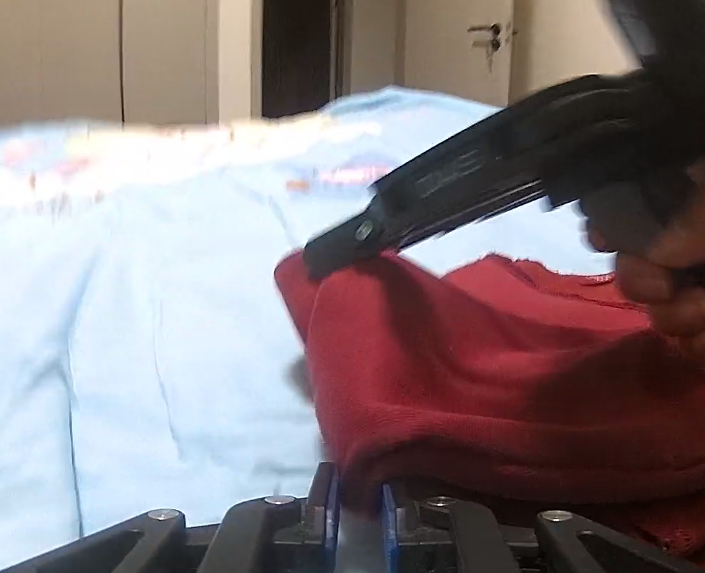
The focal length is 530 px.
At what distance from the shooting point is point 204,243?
1.492 feet

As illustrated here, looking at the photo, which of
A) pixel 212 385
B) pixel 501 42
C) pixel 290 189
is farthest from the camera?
pixel 501 42

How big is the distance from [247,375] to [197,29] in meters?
2.795

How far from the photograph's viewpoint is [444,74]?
252.0cm

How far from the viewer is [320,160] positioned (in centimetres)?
82.8

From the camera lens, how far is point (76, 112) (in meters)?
2.504

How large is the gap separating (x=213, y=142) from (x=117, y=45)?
1.897 meters

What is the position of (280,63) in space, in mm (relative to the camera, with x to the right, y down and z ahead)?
(-596, -1863, 4157)

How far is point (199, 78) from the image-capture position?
2642 mm

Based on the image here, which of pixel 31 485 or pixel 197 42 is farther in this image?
pixel 197 42

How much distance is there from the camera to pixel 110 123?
258.5 centimetres

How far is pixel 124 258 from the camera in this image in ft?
1.393

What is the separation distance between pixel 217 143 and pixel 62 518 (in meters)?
1.036

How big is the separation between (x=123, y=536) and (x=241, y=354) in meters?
0.198

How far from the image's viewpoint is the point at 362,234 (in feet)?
0.680

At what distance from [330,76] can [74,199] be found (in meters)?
4.112

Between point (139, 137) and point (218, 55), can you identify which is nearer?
point (139, 137)

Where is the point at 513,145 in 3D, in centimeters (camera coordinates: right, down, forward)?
(5.1, -4.6, 16.2)

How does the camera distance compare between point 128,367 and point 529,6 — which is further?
point 529,6

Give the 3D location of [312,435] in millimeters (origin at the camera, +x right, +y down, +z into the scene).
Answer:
(-17, 63, 222)

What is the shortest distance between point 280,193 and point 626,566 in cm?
59.1

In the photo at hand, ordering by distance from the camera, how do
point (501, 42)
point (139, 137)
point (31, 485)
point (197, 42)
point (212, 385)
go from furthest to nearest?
point (197, 42) → point (501, 42) → point (139, 137) → point (212, 385) → point (31, 485)

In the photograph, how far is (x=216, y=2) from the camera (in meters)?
2.513
